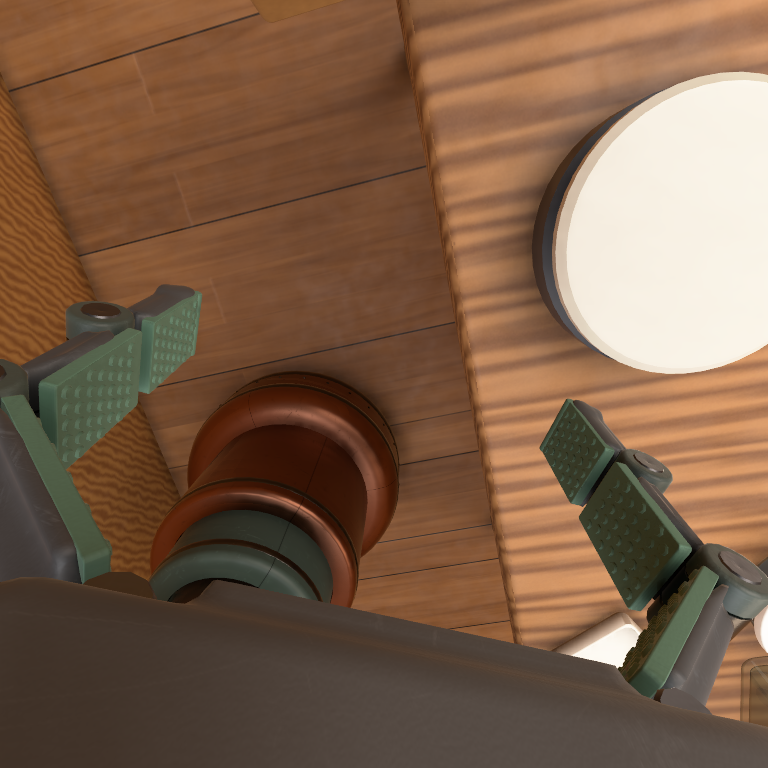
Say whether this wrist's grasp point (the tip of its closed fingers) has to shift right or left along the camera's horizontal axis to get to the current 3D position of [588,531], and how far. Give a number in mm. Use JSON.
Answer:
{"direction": "right", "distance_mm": 64}

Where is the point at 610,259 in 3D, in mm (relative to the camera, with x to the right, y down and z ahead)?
(141, -77, 281)

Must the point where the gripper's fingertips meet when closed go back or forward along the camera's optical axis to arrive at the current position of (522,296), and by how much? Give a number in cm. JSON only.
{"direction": "forward", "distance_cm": 17.6}

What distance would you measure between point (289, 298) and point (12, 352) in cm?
56.5

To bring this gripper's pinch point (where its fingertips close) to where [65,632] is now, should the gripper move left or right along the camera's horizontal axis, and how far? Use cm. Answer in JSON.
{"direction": "left", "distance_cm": 2.6}

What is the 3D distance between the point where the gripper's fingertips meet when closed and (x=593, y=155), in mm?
204

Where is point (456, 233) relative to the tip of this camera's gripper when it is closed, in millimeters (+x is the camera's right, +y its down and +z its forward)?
(54, -108, 164)

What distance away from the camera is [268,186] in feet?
3.404

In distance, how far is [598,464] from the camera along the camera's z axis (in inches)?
5.75

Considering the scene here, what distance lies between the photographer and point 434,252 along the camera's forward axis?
106.7 centimetres

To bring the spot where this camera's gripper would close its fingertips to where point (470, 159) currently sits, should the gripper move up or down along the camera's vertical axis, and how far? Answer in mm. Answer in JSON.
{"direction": "up", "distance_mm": 155}

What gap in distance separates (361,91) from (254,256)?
0.432 metres

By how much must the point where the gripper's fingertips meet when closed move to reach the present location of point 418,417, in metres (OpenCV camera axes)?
(0.092, 0.092, 1.033)

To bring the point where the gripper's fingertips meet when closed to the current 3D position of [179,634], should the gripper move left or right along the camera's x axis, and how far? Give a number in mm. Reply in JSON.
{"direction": "left", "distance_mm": 18}

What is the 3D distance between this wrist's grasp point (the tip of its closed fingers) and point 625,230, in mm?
201

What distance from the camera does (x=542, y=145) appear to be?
0.313 metres

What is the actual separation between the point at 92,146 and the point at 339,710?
1.317 metres

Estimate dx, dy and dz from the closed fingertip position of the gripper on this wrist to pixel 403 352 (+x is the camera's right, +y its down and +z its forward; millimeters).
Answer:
(50, -77, 978)

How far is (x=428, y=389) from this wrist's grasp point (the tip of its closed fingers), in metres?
1.013

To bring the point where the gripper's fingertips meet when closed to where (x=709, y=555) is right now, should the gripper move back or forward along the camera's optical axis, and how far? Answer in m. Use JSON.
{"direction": "back", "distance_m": 0.064}
